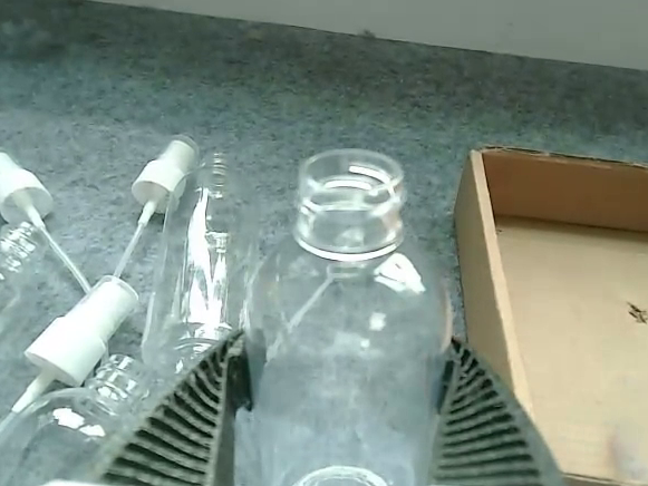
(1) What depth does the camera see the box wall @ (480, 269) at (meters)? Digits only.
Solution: 0.211
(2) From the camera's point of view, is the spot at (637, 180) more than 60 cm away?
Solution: no
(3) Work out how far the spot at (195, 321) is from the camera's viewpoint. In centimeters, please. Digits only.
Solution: 21.8
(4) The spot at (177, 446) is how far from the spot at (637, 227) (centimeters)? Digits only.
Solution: 27.4
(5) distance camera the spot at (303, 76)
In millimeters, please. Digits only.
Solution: 362
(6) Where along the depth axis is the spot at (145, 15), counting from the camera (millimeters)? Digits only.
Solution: 409
